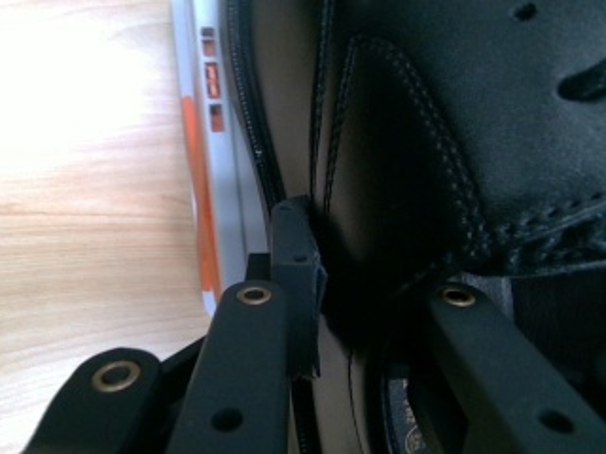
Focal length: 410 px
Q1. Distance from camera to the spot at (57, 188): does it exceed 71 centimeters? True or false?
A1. false

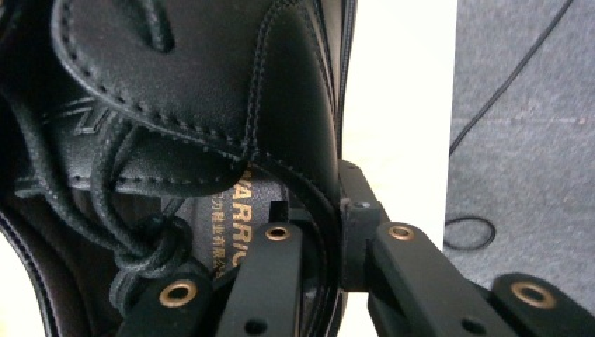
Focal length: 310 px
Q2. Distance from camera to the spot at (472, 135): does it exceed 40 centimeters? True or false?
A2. true

